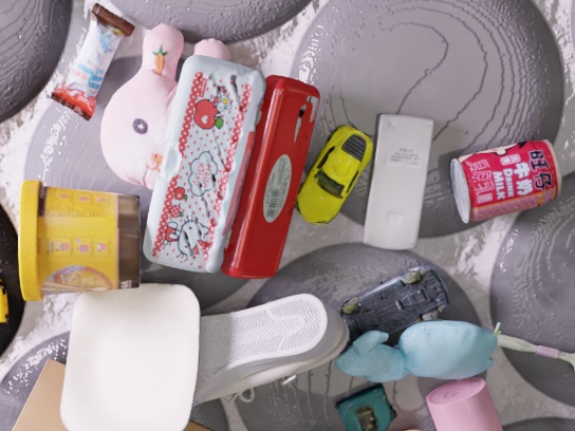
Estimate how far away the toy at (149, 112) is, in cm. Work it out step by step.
Edges: (213, 38), (127, 182)
Actual span ~ 16.5 cm
Span in pixels = sqrt((213 - 127)**2 + (182 - 38)**2) = 168 px
Focal length ~ 970 px
Depth = focal length * actual span / span in pixels = 970 * 16.5 / 168 = 95.3 cm
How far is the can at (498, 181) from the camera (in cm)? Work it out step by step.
Edges: (452, 193), (557, 167)
Actual span ~ 10.7 cm
Span in pixels = sqrt((557 - 452)**2 + (193 - 167)**2) = 108 px
Depth = focal length * actual span / span in pixels = 970 * 10.7 / 108 = 96.1 cm
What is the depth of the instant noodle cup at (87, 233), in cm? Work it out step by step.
Edges: (18, 240), (141, 240)
Actual span ~ 12.1 cm
Span in pixels = 141 - 18 = 123 px
Depth = focal length * actual span / span in pixels = 970 * 12.1 / 123 = 95.4 cm
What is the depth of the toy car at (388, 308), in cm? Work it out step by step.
Edges: (348, 331), (445, 284)
Actual span ~ 11.2 cm
Span in pixels = sqrt((445 - 348)**2 + (331 - 284)**2) = 108 px
Depth = focal length * actual span / span in pixels = 970 * 11.2 / 108 = 100.6 cm
